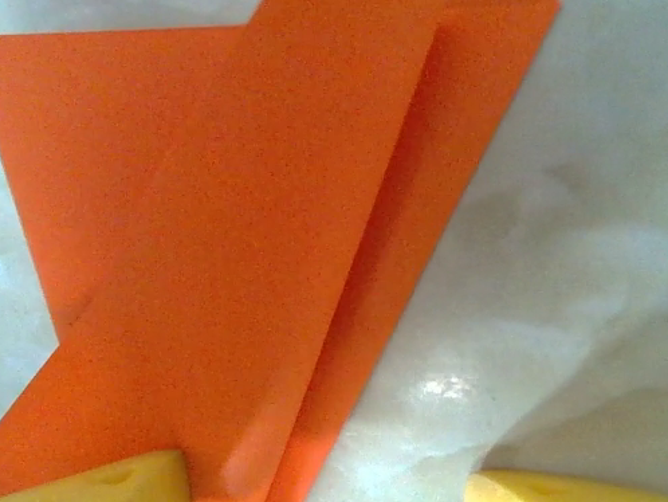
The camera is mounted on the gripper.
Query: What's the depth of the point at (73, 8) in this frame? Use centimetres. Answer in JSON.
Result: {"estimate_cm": 8.7}
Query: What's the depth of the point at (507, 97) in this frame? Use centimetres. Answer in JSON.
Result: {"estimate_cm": 6.5}
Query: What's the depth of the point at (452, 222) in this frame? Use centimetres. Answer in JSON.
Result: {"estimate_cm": 7.3}
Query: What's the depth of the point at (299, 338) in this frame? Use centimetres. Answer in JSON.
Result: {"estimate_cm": 8.3}
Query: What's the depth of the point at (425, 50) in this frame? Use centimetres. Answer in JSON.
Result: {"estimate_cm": 6.5}
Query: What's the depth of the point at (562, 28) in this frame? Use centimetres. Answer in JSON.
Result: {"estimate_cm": 6.1}
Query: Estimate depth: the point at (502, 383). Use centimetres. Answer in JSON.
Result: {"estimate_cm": 7.8}
